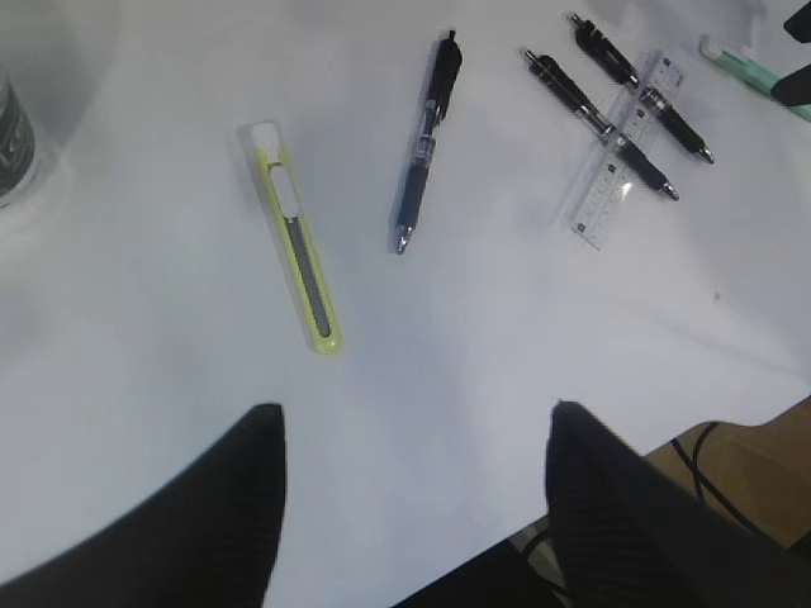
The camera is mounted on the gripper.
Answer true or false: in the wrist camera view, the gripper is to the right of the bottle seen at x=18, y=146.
true
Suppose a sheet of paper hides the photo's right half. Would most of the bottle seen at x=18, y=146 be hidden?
no
